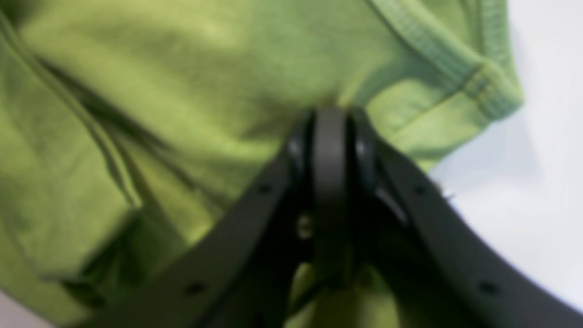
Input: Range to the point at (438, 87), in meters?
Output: 0.106 meters
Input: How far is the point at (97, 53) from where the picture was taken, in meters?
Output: 0.128 meters
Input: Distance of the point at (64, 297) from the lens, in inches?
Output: 5.4 inches
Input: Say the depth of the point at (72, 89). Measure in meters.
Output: 0.134 meters
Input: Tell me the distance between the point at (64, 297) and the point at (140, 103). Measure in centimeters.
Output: 7.3 centimeters
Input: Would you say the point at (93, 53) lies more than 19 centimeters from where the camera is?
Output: nope
